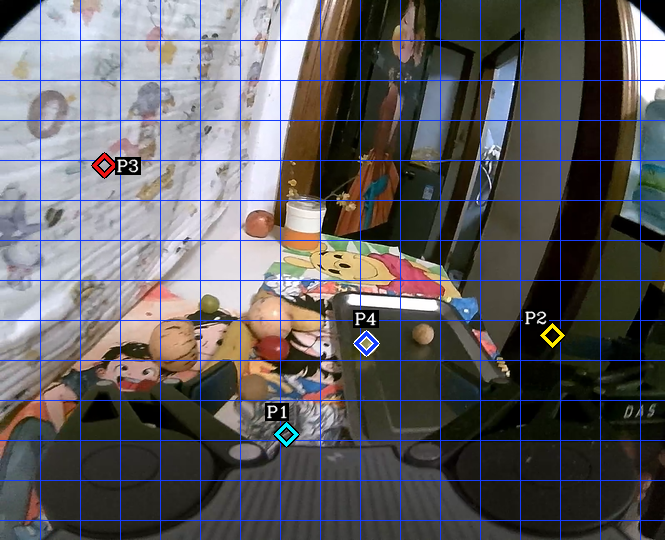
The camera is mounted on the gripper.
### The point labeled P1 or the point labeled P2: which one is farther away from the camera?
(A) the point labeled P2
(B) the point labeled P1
(A) the point labeled P2

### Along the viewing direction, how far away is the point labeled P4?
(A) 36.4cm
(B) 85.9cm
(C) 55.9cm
(A) 36.4cm

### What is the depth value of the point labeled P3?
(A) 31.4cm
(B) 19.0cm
(B) 19.0cm

